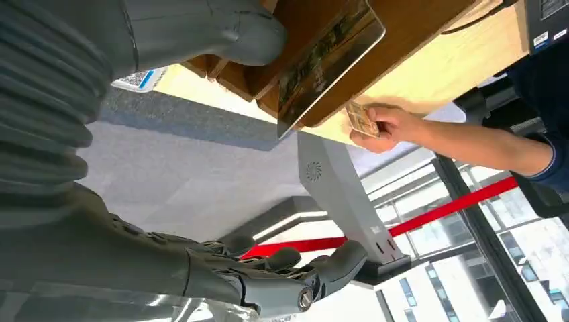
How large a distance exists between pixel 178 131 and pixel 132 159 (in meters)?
0.380

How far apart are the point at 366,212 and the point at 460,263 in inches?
101.99

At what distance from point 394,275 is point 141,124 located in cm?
139.2

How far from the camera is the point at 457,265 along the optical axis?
311.8 cm

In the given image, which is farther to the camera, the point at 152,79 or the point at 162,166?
the point at 162,166

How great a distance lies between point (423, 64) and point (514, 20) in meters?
0.115

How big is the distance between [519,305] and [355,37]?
3.263 m

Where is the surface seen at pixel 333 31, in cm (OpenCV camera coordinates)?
(2.0, -5.4, 11.8)

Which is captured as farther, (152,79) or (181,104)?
(181,104)

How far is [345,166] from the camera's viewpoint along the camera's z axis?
1.351m

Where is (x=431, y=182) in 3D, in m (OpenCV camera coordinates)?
(1.832, 0.244, 3.610)

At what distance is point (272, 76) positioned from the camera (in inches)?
5.65

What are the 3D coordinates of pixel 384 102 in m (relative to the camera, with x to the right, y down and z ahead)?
(0.158, -0.096, 0.458)

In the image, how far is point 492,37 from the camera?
1.248 feet

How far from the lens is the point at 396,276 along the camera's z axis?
104.4 centimetres

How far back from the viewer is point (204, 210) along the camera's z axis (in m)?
2.947

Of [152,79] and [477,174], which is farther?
[477,174]

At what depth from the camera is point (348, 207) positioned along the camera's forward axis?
1198 mm

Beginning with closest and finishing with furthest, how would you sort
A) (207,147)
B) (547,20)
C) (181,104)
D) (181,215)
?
(547,20), (181,104), (207,147), (181,215)

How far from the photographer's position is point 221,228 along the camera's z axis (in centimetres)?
370.0

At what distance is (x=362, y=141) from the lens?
1.631 ft

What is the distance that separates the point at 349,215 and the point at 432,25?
1.126 meters

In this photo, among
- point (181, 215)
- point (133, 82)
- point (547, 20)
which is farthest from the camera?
point (181, 215)
